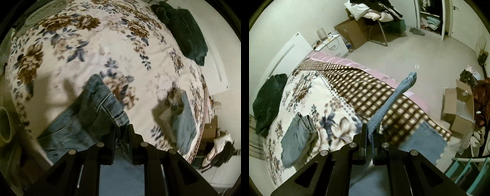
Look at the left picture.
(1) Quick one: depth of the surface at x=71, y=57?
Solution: About 258 millimeters from the camera.
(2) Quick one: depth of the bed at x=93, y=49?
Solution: About 290 millimeters from the camera.
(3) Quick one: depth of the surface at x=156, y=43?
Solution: About 458 millimeters from the camera.
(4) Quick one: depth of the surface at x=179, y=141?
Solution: About 353 millimeters from the camera.
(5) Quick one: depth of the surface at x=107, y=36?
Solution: About 320 millimeters from the camera.
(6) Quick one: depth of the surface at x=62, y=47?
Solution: About 242 millimeters from the camera.
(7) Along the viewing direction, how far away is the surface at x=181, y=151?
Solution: Somewhere near 390 millimeters.
